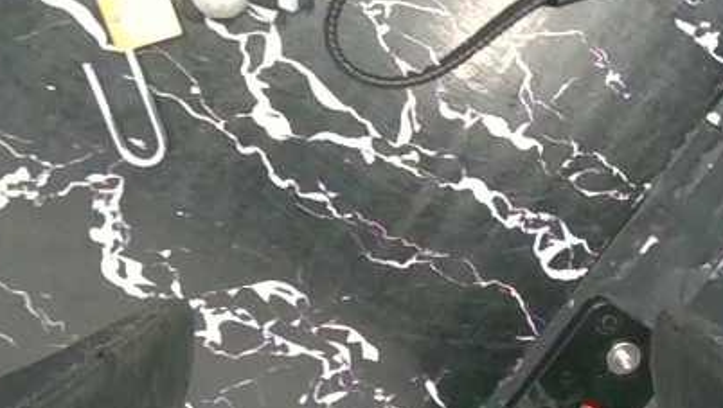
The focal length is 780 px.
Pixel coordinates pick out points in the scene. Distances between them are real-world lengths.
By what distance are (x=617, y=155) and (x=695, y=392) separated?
297 millimetres

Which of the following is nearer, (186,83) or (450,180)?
(186,83)

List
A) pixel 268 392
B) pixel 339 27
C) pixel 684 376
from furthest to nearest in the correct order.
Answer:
1. pixel 268 392
2. pixel 339 27
3. pixel 684 376

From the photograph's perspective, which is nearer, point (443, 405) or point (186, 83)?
point (186, 83)

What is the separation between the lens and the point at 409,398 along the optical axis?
43.2cm

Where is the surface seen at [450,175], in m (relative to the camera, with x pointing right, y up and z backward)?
(0.046, 0.014, -0.396)

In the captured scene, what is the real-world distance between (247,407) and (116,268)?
0.102 m

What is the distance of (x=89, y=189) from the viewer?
384mm

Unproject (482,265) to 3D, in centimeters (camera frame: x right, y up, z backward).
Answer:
(6.5, -3.3, -41.2)

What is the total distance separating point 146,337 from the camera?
0.424 feet

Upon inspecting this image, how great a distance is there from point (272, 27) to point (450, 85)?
0.292 ft

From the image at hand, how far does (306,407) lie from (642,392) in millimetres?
197

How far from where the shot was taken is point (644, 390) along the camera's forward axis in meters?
0.445

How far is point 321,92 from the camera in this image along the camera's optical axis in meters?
0.379

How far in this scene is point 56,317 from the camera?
15.80 inches

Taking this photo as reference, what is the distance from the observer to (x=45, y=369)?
0.356 ft

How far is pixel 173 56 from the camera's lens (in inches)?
14.51

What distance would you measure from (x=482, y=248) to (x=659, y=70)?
12.9 cm

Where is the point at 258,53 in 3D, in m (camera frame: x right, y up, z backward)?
(-0.047, 0.070, -0.371)

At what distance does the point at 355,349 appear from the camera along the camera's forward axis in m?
0.420

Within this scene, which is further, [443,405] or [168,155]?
[443,405]

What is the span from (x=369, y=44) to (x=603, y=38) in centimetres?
11.7

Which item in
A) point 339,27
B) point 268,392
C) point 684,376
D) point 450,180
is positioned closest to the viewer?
point 684,376
